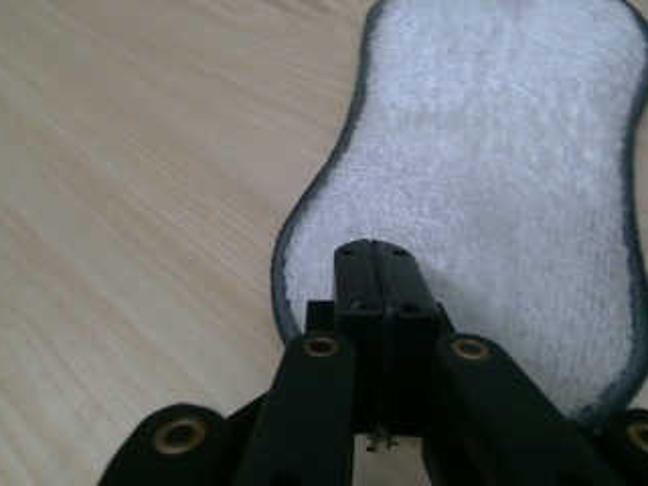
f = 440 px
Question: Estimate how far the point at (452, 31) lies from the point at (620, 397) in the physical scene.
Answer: Somewhere around 13.6 centimetres.

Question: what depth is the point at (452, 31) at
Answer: Estimated at 16.8 centimetres.

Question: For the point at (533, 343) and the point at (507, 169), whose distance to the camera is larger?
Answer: The point at (507, 169), I'd say.

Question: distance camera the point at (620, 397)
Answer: Depth: 10.9 centimetres.

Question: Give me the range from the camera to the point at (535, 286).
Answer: The point at (535, 286) sits about 12.5 centimetres away.

